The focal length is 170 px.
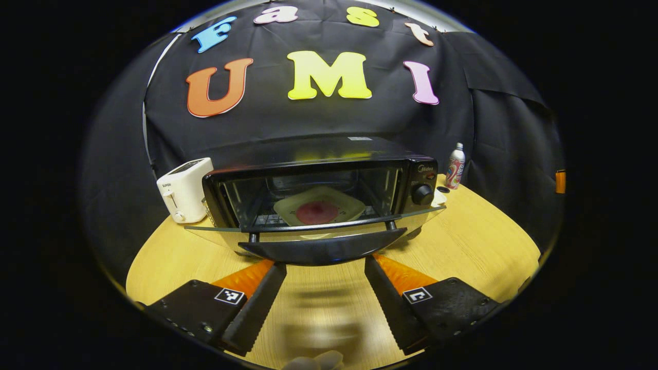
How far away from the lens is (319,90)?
1.609ft

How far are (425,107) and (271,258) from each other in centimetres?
81.9

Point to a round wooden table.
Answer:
[478,246]

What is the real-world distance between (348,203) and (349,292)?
0.170 metres

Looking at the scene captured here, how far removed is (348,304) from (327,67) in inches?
29.62

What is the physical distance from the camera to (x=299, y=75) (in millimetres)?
455

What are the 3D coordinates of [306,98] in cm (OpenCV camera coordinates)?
(-7.4, -36.1, 49.5)

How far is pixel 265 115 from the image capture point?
490 millimetres

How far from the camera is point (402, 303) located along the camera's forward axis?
0.197 ft

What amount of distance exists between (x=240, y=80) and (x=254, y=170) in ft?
1.796

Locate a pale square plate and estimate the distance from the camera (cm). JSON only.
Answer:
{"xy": [318, 205], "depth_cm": 30.1}

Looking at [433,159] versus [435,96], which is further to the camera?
[435,96]

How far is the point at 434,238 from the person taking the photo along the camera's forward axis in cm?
26.7

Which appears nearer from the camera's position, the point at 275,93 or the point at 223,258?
the point at 223,258

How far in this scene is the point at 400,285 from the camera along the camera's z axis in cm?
8.0

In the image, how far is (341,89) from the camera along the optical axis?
0.502 meters

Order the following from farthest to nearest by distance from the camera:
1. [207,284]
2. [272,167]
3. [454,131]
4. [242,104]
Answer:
[454,131] > [242,104] > [272,167] > [207,284]

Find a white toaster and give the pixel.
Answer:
[184,189]

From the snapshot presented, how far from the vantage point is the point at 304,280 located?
21.3cm

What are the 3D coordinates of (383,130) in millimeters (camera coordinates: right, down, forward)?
(221, -260, 585)
